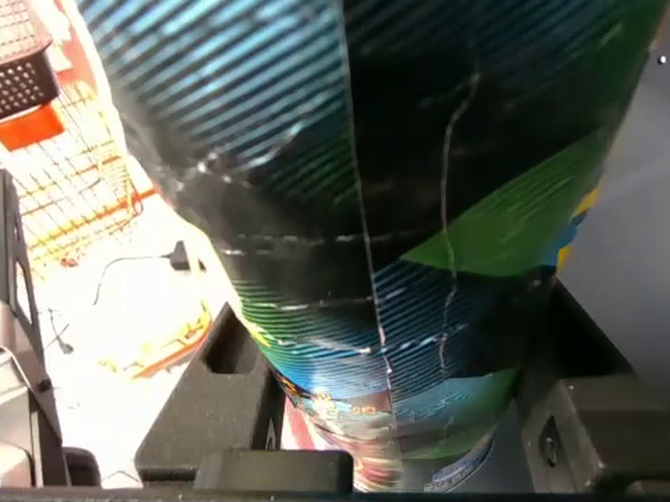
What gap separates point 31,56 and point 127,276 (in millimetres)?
851

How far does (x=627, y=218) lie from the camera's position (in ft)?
0.83

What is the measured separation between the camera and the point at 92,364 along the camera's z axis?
48.68 inches

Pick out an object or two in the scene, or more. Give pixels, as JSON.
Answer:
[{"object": "can", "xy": [392, 209]}]

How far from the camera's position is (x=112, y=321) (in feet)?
4.27

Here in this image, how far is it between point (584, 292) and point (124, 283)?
1358 mm

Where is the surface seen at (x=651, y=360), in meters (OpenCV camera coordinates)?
(0.147, 0.051, 0.202)

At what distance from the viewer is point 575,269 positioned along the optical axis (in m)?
0.24

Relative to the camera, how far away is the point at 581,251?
244mm

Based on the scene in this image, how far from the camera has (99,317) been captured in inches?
51.99

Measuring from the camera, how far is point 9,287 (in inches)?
16.94

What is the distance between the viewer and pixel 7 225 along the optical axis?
48.4 centimetres

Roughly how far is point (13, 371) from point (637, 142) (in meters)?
0.51

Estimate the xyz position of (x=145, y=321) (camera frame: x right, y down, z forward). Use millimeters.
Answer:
(-504, 191, 1263)
